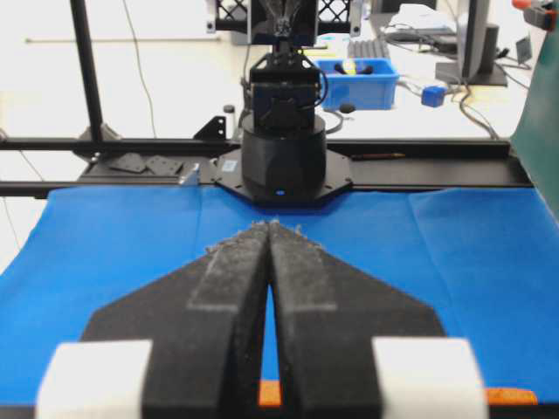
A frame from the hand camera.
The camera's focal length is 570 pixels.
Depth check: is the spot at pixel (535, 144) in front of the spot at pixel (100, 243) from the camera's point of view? nope
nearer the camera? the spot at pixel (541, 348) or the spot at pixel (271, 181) For the spot at pixel (541, 348) versus the spot at pixel (271, 181), closer to the camera is the spot at pixel (541, 348).
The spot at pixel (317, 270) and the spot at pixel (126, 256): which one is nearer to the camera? In the comparison between the spot at pixel (317, 270) and the spot at pixel (126, 256), the closer to the camera is the spot at pixel (317, 270).
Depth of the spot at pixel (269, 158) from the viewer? The distance from the camera to the spot at pixel (269, 158) is 0.728 m.
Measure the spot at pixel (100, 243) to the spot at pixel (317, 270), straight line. The direct distance between the spot at pixel (100, 243) and the spot at pixel (317, 270) works out to 0.606 m.
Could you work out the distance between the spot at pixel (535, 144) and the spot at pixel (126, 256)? The real-world distance between the spot at pixel (535, 144) and the spot at pixel (126, 256) is approximately 0.567 m.
